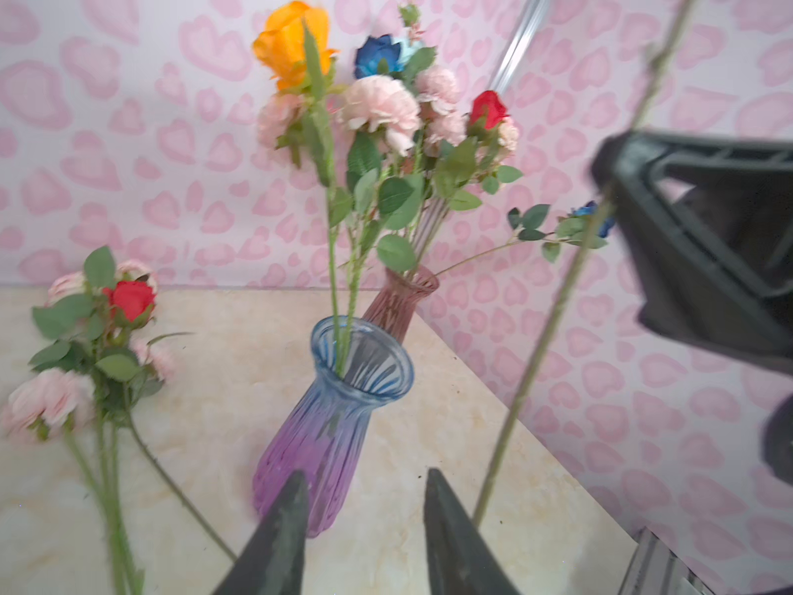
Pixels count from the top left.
[request] Would moving the red rose at pixel [133, 296] a bit to the left, as the camera sees it, bring it sideways closer to the vase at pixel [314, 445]?
[reply] No
[request] After swapping the red rose at pixel [133, 296] with the vase, is the red rose at pixel [133, 296] on the left or right side of the vase, as seen by the camera?
[reply] Right
[request] If the image is read out row by row starting from the top, is the red rose at pixel [133, 296] reached after the vase?
[reply] No
[request] Cropping away the upper part of the picture bit by bit, which of the vase or the red rose at pixel [133, 296] is the last to remain?
[reply] The vase
